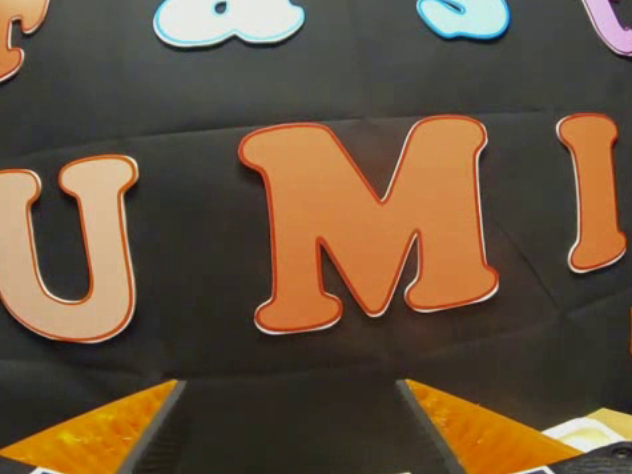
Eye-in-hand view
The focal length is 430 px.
Q: For this image, determine the depth of pixel 473,262. Give it in m.
A: Around 0.571 m.
Q: Between pixel 222,155 and pixel 323,95, what's the distance, in m?
A: Around 0.170 m.
Q: I want to know how far pixel 473,262 is from pixel 137,107. Give it in m.
A: Around 0.536 m.
Q: Depth reading at pixel 222,155, in m?
A: Around 0.545 m.
Q: At what distance from the camera does pixel 137,107 appear, in m?
A: Around 0.536 m.
Q: Looking at this photo, what's the depth of pixel 483,350, in m?
A: Around 0.596 m.
